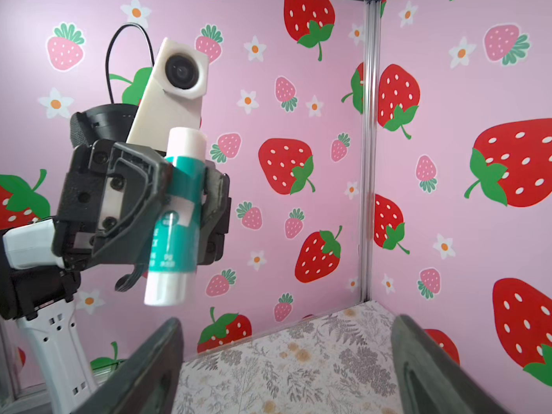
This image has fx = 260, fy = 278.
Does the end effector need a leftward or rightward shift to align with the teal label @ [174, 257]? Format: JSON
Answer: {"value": "left"}
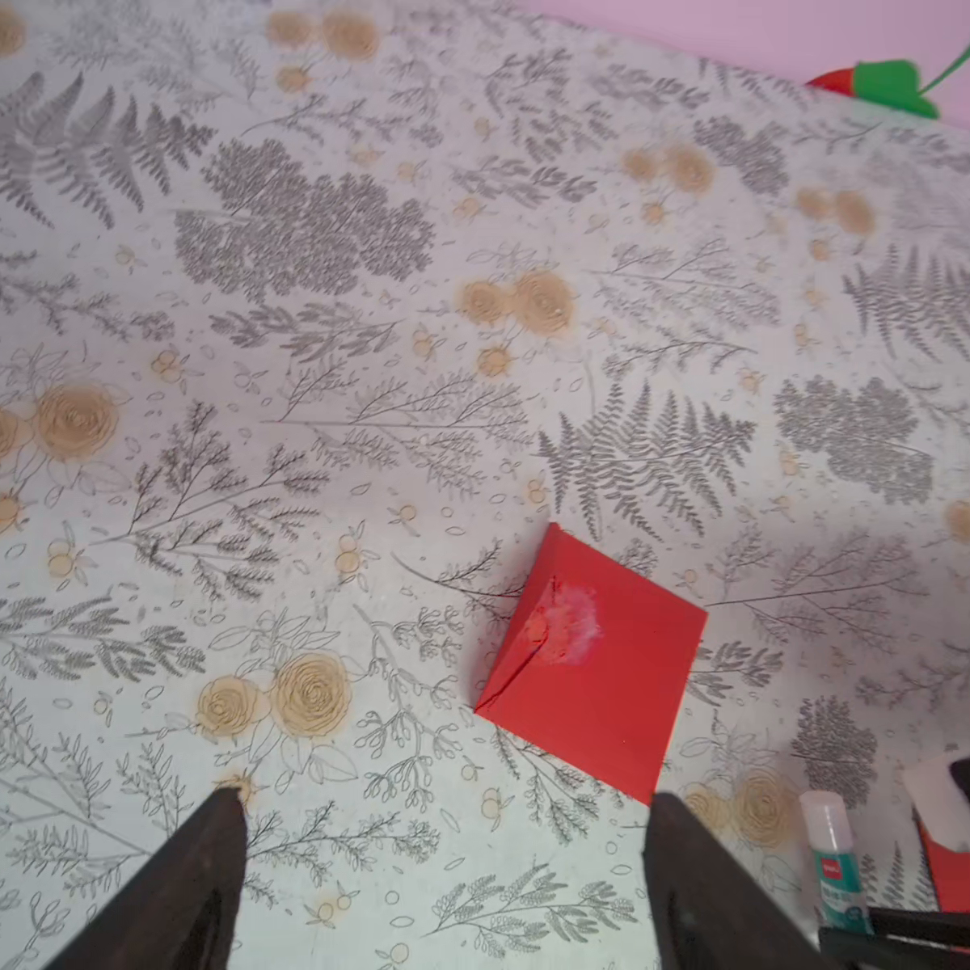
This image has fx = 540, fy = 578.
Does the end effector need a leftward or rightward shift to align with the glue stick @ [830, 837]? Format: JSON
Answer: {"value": "right"}
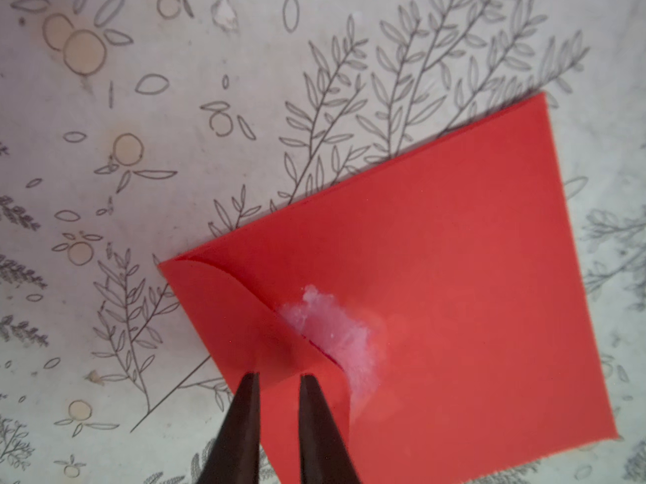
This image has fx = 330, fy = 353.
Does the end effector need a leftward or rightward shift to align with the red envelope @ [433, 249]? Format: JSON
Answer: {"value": "right"}
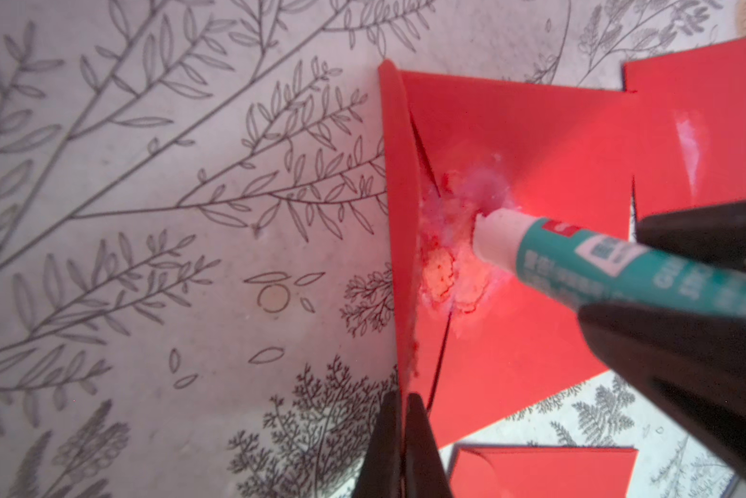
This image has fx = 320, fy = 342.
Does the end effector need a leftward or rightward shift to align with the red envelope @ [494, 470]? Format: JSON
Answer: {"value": "right"}
